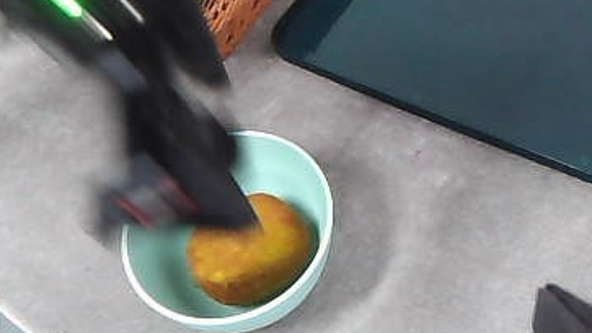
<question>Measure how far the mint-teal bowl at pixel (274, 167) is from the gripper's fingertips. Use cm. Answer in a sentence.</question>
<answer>The distance from the fingertips to the mint-teal bowl at pixel (274, 167) is 31.6 cm.</answer>
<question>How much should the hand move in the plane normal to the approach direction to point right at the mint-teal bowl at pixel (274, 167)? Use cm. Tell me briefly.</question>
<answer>It's 0.6 cm right and 10.6 cm down.</answer>
